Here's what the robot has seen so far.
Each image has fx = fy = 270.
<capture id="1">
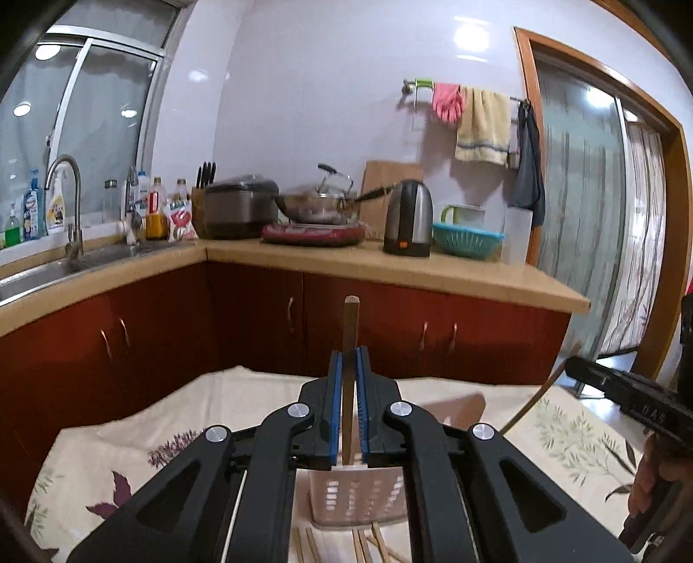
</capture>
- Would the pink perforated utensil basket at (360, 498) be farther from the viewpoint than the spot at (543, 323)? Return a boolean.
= False
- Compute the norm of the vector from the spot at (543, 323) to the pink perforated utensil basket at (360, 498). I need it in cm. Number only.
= 61.0
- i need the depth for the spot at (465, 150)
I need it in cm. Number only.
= 89.3
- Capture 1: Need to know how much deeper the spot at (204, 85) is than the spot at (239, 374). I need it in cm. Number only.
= 50.9
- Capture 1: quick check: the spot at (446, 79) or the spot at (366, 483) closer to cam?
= spot at (366, 483)
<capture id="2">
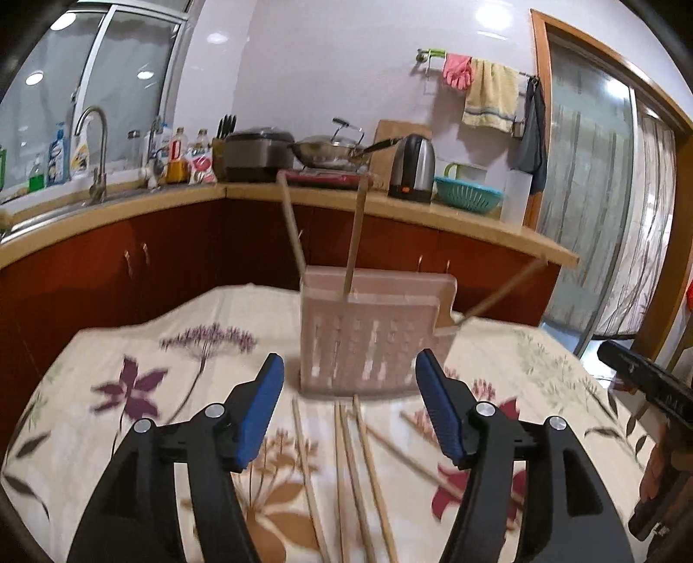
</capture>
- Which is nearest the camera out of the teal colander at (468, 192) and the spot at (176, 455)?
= spot at (176, 455)
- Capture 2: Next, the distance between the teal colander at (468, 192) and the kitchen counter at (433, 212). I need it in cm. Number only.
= 31.6
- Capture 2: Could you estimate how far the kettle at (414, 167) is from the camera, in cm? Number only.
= 73.7
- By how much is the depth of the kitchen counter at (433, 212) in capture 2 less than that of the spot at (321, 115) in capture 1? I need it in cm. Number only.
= 44.1
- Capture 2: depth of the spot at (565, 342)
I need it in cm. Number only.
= 133.2
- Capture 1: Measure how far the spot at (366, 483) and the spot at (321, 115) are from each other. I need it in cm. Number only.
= 135.4
